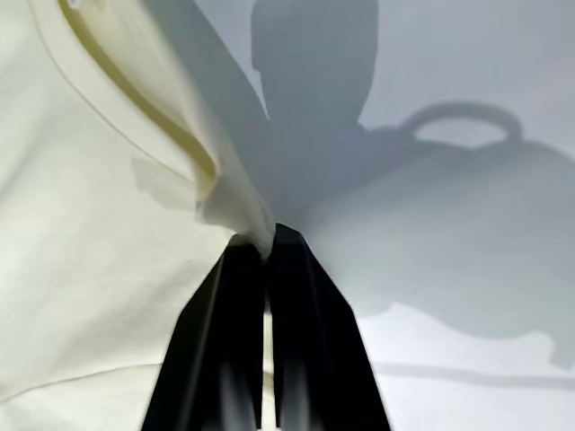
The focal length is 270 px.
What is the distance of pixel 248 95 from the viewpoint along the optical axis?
0.340 ft

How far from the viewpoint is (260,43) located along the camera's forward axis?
99 millimetres

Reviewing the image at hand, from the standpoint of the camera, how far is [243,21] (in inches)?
3.93

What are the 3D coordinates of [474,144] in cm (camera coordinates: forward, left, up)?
(9.3, -6.4, 2.9)

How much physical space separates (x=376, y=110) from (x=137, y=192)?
103 mm

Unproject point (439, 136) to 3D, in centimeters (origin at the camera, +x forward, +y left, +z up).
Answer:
(9.4, -5.2, 3.2)

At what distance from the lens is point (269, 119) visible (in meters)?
0.102

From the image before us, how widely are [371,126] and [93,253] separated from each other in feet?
0.443

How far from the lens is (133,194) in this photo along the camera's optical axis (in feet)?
0.394

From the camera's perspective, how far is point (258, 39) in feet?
0.326

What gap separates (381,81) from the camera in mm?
93

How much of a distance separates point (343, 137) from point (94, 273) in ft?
0.427

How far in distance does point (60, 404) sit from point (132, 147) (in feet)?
0.518

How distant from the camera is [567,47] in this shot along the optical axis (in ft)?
0.277

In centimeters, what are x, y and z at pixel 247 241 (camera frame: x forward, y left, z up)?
(7.8, 1.2, -0.3)

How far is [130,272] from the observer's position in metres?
0.127
